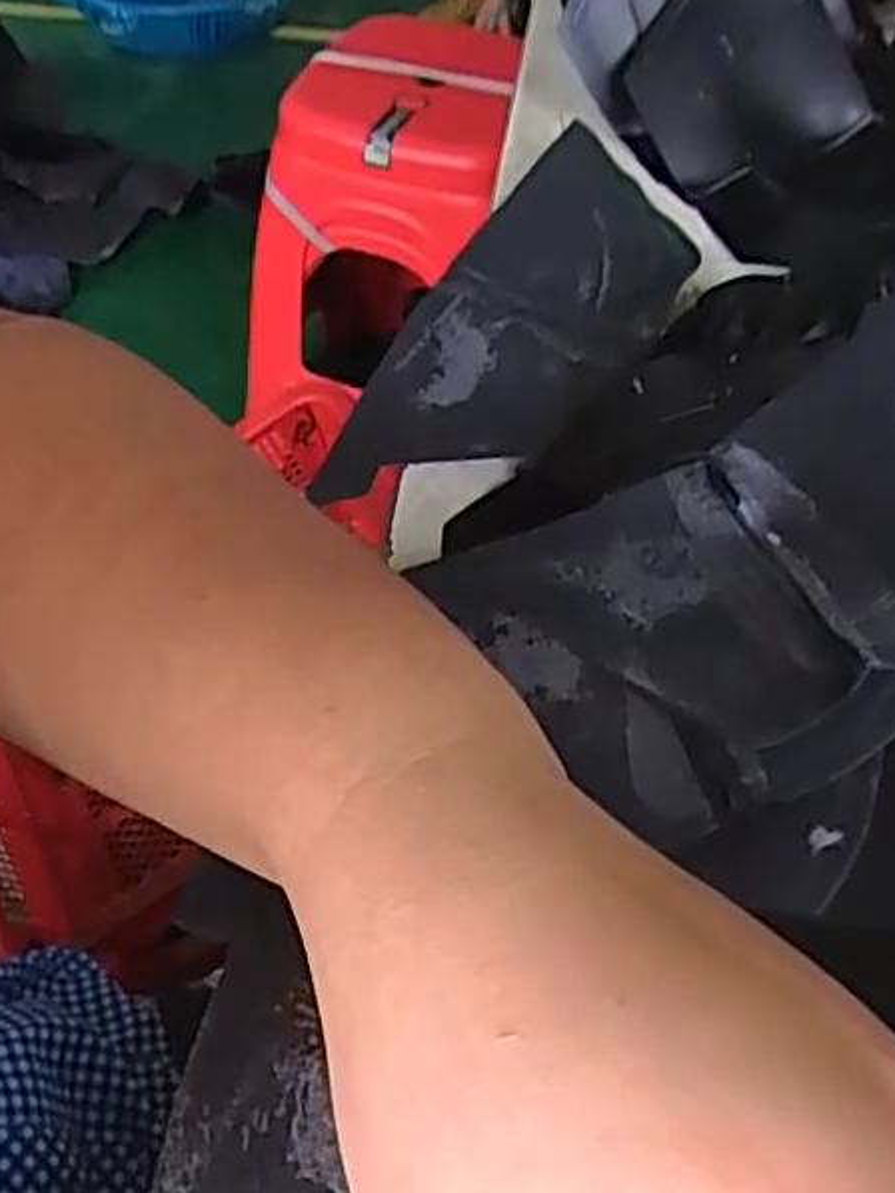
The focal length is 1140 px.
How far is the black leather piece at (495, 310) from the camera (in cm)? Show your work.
Endpoints: (614, 161), (322, 505)
Actual size ≈ 22.6 cm
Apparent size = √((614 − 322)² + (505 − 161)²) = 451 px
Depth = focal length × actual size ÷ apparent size = 1140 × 22.6 ÷ 451 = 57.1 cm
